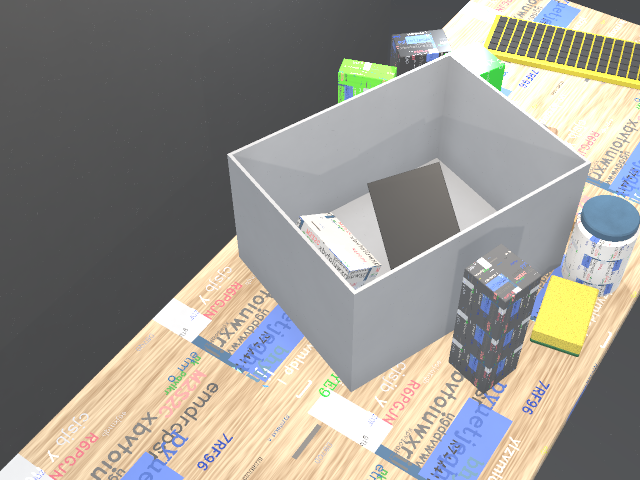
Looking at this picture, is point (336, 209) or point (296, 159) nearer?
point (296, 159)

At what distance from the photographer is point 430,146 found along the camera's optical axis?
1.516m

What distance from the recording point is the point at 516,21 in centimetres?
178.9

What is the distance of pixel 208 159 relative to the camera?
1.773m

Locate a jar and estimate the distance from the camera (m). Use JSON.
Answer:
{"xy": [602, 243], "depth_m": 1.262}

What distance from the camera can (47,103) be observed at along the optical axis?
1329mm

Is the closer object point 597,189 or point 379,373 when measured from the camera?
point 379,373

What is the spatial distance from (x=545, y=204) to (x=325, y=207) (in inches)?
14.73

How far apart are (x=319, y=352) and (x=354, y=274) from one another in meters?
0.123

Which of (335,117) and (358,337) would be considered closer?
(358,337)

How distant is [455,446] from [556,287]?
11.72 inches

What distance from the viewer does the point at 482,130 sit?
1.400 m

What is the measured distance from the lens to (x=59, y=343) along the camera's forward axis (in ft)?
5.303

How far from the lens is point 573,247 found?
4.309 feet

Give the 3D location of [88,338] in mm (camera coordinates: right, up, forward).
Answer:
(-435, -185, 1688)

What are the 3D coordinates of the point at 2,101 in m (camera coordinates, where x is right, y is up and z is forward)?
(-0.443, 0.193, 1.253)

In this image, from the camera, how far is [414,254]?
127.6 cm

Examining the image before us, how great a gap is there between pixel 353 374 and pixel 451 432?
15.2 centimetres
